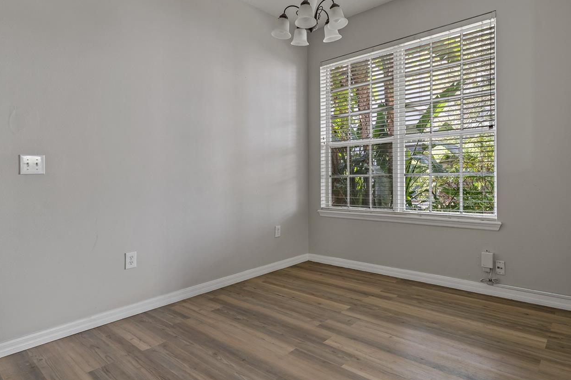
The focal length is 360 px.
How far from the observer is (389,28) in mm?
3422

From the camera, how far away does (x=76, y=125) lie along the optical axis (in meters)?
2.36

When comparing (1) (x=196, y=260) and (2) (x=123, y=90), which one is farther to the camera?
(1) (x=196, y=260)

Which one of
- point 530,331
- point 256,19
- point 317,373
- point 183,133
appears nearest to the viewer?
point 317,373

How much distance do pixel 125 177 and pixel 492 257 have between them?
2.89 m

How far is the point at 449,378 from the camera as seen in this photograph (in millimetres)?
1751

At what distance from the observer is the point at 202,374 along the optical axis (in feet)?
6.02

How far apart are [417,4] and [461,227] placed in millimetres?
2047

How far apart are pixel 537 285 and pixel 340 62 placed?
274 centimetres

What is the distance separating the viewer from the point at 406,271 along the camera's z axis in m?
3.40

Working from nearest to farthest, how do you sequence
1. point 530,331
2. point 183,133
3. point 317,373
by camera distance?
point 317,373 → point 530,331 → point 183,133

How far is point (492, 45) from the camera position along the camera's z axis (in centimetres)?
281

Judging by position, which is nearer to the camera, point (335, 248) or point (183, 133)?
point (183, 133)

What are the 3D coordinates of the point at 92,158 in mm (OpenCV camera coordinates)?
(-1294, -215, 2438)

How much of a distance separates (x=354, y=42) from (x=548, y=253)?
2.60 m

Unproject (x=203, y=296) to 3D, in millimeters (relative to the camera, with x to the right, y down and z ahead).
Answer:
(-683, 884, 3042)

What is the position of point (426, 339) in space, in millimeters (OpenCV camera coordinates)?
(845, 887, 2164)

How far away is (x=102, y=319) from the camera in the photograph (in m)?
2.49

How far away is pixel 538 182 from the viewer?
8.69 feet

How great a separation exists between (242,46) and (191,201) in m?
1.58

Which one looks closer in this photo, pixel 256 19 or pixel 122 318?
pixel 122 318

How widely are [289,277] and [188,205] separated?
125cm

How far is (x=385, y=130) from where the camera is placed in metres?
3.53
